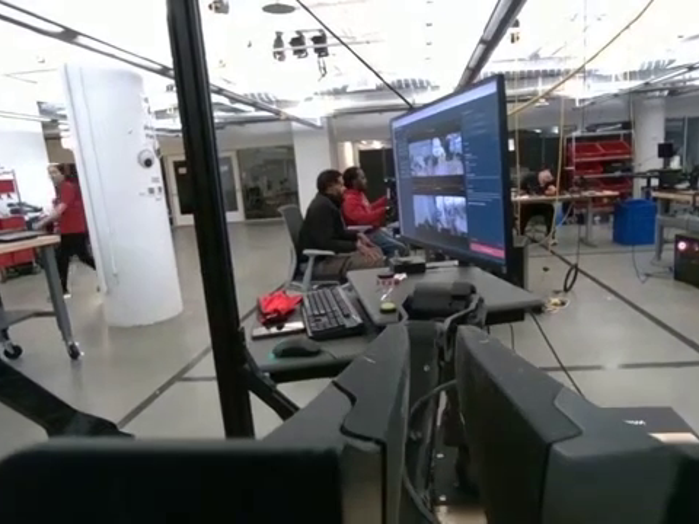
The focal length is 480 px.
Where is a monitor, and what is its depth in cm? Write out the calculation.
Pixel: (450, 133)
Opposite edges: (447, 96), (456, 257)
Size in pixels = √((456 - 447)² + (257 - 96)²) = 161 px
Real size ≈ 41.6 cm
Depth = focal length × real size / size in pixels = 480 × 41.6 / 161 = 124.0 cm
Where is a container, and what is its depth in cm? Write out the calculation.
Pixel: (635, 211)
Opposite edges: (634, 200), (634, 245)
Size in pixels = 245 - 200 = 45 px
Real size ≈ 60.3 cm
Depth = focal length × real size / size in pixels = 480 × 60.3 / 45 = 643.2 cm
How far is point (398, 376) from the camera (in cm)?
8.0
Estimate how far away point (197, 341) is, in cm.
399.7
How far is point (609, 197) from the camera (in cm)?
600.3
